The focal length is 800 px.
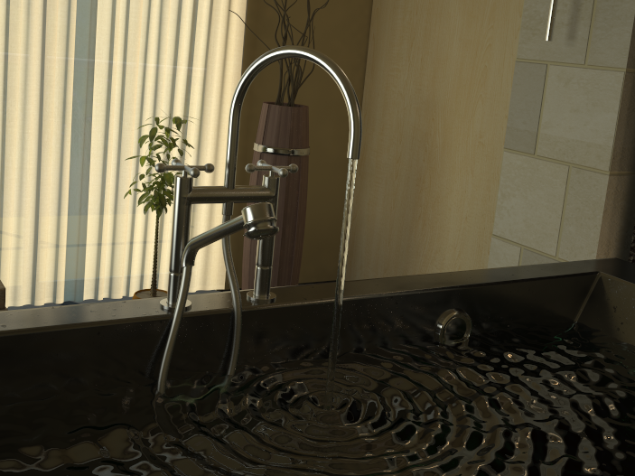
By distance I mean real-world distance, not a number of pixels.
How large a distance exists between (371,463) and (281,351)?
366mm

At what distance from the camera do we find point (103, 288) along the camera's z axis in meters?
3.58

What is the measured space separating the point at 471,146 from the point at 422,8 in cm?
73

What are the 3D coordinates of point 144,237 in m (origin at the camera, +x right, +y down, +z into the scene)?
(-0.77, -0.01, 3.62)

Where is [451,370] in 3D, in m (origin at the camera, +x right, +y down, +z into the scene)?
(0.25, 0.25, 1.50)

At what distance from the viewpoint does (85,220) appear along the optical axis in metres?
3.45

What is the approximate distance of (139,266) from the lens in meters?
3.65

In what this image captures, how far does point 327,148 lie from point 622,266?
2.24 metres

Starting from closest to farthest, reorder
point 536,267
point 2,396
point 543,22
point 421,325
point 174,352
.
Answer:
1. point 2,396
2. point 174,352
3. point 421,325
4. point 536,267
5. point 543,22

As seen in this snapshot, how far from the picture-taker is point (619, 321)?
1.80 m

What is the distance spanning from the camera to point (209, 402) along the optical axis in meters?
1.30

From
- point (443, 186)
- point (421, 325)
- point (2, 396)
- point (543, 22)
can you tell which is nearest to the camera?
point (2, 396)

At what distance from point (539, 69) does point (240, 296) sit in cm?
156

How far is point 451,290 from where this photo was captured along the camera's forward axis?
166 cm

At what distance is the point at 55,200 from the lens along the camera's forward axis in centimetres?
339

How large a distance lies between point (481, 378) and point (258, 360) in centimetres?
41

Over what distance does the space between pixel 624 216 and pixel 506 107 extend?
2.88 ft

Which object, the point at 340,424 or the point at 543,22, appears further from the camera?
the point at 543,22

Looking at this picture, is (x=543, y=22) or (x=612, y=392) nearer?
(x=612, y=392)

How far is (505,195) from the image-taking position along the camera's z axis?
2.75m

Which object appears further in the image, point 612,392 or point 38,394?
point 612,392

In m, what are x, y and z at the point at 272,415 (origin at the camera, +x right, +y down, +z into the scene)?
(-0.07, 0.28, 1.29)

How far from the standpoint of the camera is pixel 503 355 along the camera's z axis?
1620 mm
